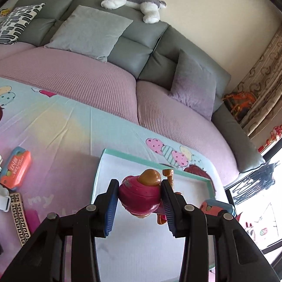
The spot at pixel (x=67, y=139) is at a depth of 226mm.
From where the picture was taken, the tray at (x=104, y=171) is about 224mm away.
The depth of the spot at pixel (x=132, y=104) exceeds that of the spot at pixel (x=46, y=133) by 287mm.
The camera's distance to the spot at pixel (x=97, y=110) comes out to 334mm.
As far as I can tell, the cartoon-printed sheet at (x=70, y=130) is 242mm from the camera.
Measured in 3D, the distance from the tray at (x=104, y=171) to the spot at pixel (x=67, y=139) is 96mm.
